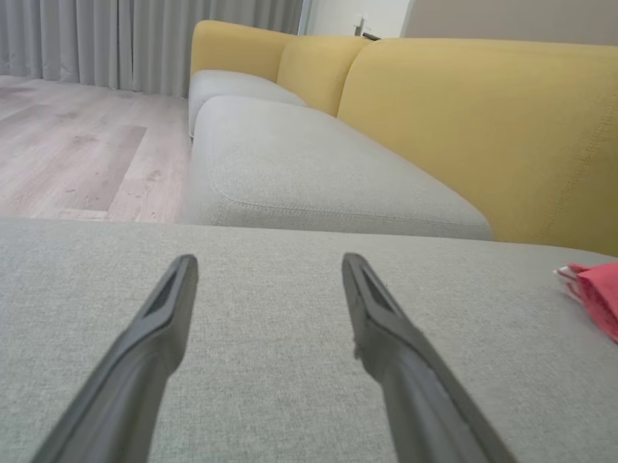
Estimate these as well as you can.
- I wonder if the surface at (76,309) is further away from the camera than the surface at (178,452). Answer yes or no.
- yes
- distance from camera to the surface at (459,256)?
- 43.2 cm.
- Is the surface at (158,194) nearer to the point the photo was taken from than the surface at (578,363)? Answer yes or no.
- no
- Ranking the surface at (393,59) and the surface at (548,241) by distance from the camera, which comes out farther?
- The surface at (393,59) is farther.
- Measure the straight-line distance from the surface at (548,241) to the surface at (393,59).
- The distance is about 81.9 cm.
